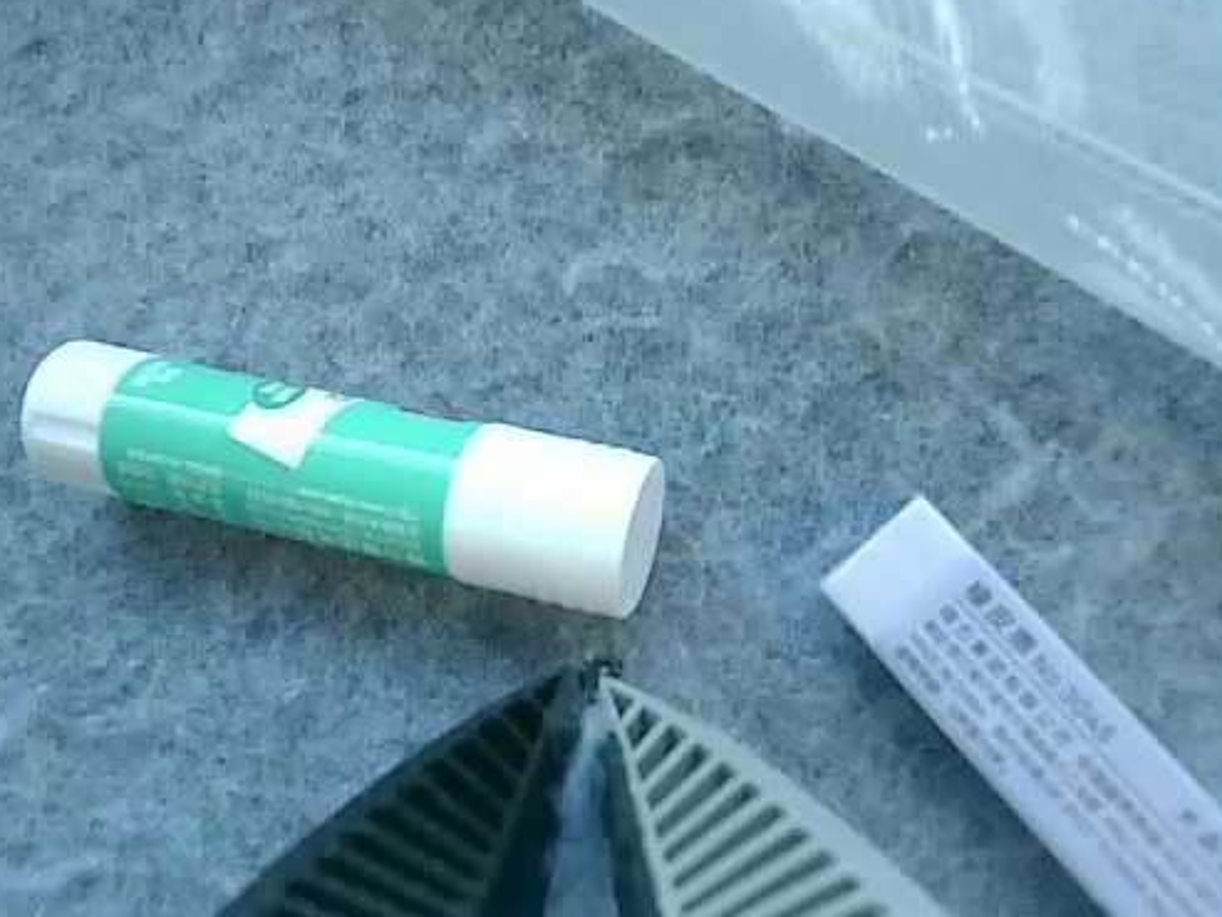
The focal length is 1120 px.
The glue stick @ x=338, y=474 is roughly 2.0 cm across.
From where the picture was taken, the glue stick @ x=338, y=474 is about 14.2 cm away.
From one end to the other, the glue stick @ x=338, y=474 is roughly 8.8 cm.
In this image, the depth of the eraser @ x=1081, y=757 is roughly 12.5 cm.
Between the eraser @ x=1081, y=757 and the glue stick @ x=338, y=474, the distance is 9.4 cm.
